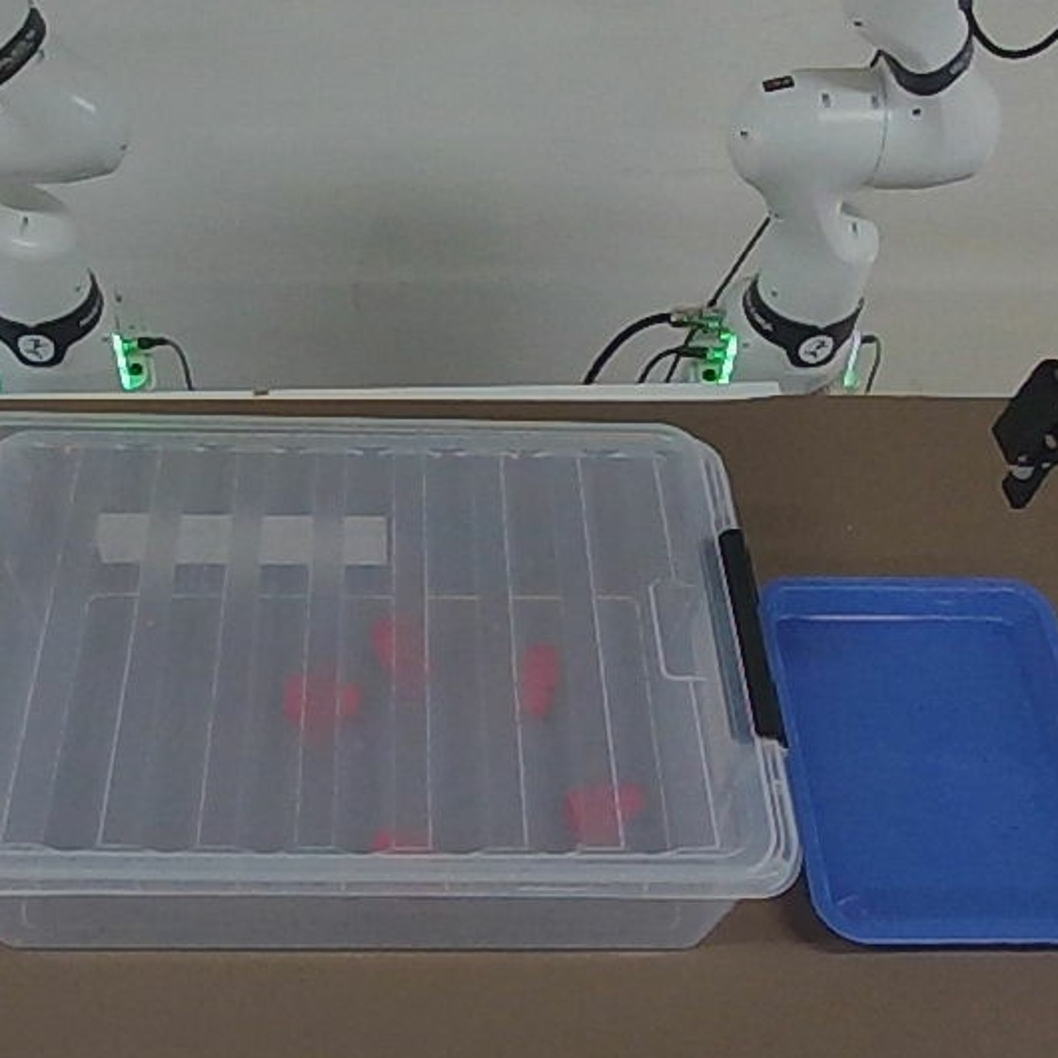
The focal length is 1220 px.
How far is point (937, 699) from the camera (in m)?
1.040
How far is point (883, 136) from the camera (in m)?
1.117
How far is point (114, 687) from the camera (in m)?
0.825
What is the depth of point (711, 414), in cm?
124.4
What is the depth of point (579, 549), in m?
0.911
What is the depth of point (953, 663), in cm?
106.0
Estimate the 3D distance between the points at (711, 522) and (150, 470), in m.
0.430
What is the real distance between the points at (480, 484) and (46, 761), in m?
0.383
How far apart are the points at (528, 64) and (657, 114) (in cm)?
19.9
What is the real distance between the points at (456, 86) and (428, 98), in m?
0.041
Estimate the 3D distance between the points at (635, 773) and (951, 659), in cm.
41.6
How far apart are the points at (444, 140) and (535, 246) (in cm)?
22.7
